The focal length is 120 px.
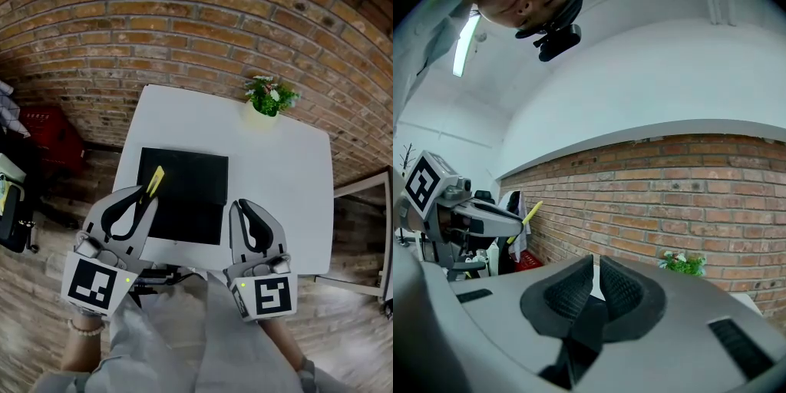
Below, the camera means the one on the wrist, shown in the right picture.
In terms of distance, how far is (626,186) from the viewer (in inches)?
23.39

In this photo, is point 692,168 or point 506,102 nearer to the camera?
point 692,168

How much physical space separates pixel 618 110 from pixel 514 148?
167.5 centimetres

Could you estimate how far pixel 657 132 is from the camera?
1.486 ft

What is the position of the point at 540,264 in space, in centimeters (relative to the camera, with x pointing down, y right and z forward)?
(62.6, -45.4, 94.4)

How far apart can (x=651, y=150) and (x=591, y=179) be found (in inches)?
15.26

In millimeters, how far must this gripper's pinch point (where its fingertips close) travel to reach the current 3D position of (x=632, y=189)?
523

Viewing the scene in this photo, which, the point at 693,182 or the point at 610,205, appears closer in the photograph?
the point at 693,182

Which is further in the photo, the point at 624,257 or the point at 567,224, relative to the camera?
the point at 567,224

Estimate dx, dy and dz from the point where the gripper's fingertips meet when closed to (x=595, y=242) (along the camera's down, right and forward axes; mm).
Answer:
(223, 35, 551)

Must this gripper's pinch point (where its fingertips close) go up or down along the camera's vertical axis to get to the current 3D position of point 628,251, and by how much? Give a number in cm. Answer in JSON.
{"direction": "down", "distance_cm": 22.6}

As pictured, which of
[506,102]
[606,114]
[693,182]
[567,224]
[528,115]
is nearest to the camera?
[693,182]

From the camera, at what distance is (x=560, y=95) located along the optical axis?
3.095 ft

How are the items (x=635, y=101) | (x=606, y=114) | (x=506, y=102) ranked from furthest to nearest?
(x=506, y=102), (x=606, y=114), (x=635, y=101)

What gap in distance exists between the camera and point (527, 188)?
1329 mm

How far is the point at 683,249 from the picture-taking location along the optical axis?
390 mm

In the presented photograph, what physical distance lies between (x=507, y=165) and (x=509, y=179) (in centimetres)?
39.3

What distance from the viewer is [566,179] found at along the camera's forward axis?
0.890 metres

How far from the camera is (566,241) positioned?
2.638ft

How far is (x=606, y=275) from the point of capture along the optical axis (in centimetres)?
8.9

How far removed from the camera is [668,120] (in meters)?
0.366

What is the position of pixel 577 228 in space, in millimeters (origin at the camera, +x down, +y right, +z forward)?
(217, -80, 754)

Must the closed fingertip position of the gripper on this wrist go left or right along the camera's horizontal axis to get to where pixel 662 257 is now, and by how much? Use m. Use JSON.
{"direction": "right", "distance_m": 0.332}

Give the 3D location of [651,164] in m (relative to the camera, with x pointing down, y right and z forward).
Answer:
(-0.165, 0.314, 0.526)

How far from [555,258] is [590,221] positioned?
1.536 ft

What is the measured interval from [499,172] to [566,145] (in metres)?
2.151

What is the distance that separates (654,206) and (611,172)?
308 millimetres
